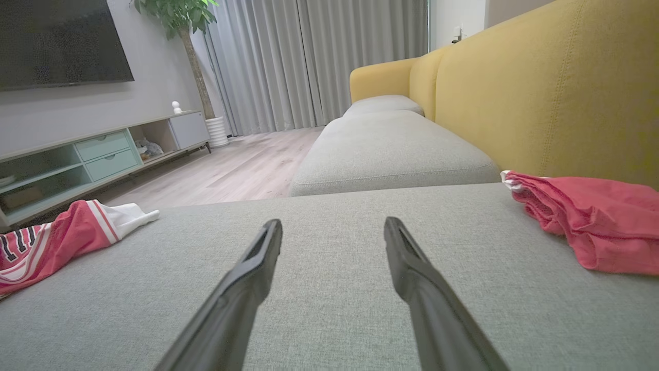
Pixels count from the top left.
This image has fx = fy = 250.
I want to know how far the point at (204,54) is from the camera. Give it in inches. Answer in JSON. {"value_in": 138.1}
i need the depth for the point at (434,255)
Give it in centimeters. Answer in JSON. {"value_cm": 26.5}
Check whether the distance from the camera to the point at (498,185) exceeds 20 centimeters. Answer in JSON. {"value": true}
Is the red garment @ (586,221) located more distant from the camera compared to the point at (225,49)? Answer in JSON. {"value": false}
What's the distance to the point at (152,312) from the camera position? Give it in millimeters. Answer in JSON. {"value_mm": 252}
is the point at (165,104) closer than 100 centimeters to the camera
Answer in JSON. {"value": false}
